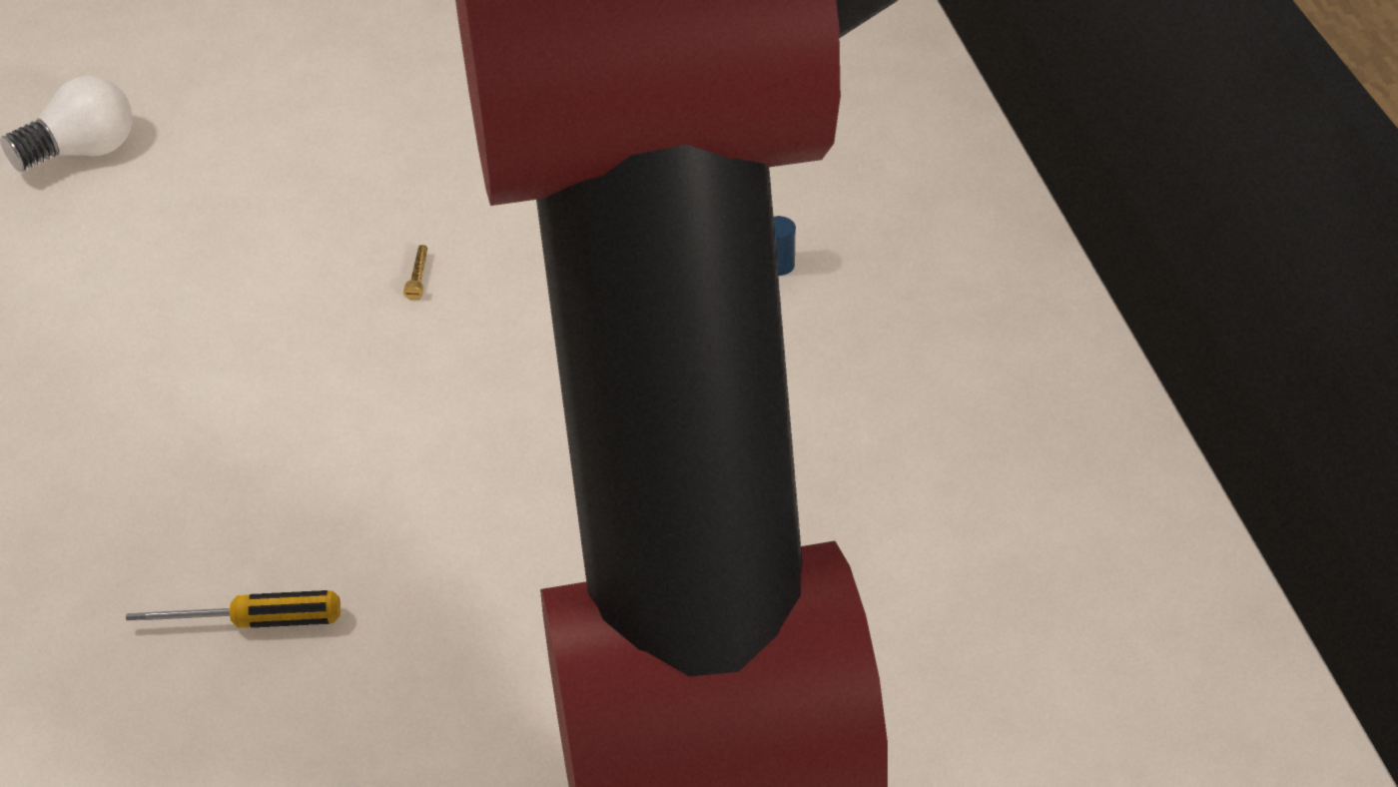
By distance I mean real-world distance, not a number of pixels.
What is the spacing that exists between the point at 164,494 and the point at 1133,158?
0.675 m

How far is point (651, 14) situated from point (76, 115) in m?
0.742

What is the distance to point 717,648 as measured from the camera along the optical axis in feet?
2.132

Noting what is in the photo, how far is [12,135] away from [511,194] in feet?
2.316

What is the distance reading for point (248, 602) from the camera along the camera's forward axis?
37.40 inches

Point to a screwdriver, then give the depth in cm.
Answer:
[265,609], 94.8 cm

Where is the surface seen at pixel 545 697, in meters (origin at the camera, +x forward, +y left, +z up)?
(0.927, 0.074, -0.147)

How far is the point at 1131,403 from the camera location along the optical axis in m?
1.059

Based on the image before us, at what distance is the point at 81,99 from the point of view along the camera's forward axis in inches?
47.13

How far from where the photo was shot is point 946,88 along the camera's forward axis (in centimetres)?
126.8

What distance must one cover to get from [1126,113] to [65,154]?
0.696m

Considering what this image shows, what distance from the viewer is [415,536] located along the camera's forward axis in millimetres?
1000

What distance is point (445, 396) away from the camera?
42.24 inches

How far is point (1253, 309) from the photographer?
3.792 feet

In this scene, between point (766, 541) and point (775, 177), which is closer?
point (766, 541)

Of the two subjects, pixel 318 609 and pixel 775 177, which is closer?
pixel 318 609

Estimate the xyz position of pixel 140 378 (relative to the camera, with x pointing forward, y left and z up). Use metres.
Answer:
(1.088, 0.318, 0.009)
